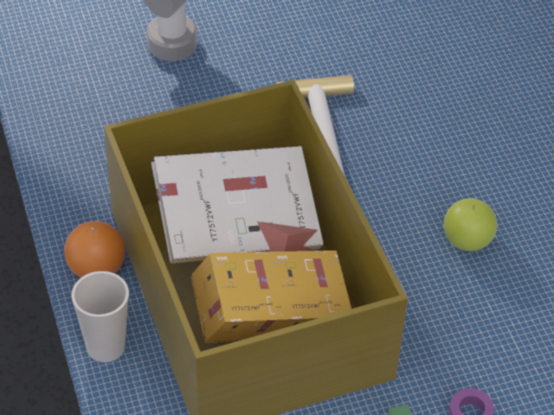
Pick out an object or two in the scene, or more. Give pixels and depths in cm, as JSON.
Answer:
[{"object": "book", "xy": [232, 200], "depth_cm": 193.2}, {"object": "cup", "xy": [102, 301], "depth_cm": 191.8}]

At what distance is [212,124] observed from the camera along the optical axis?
6.630 ft

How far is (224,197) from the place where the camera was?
6.331 feet

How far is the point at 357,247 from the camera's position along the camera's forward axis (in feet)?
6.290

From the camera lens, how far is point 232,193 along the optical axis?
1.935 meters

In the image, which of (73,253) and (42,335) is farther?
(42,335)

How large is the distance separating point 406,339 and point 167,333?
31.0 centimetres

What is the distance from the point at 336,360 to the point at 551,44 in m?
0.731

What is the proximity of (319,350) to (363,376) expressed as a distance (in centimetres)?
10.5

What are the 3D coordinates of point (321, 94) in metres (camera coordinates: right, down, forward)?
(0.064, -0.162, 2.209)

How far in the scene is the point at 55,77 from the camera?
225.3 cm

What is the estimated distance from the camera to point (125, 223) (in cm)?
199.1

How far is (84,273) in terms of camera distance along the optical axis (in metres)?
1.976

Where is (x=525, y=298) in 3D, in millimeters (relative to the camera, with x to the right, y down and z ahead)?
(326, 120, 2012)

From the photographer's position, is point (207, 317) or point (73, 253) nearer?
point (207, 317)

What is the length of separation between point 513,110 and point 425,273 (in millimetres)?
336

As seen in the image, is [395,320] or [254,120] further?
[254,120]

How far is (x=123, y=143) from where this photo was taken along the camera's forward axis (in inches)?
78.30
